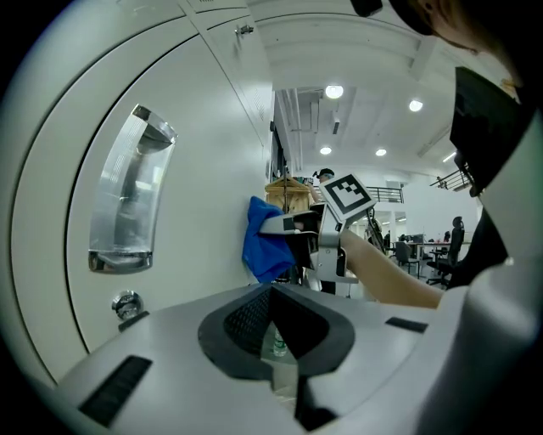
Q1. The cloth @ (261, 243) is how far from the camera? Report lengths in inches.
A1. 8.5 in.

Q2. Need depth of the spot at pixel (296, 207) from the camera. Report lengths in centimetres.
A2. 129.4 cm.

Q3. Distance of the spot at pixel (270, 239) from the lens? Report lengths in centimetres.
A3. 22.0 cm.

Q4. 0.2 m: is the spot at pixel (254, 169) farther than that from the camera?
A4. Yes.

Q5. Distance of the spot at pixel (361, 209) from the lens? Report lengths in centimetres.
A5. 15.3 cm.

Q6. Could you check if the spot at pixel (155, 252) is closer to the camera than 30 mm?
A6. No.

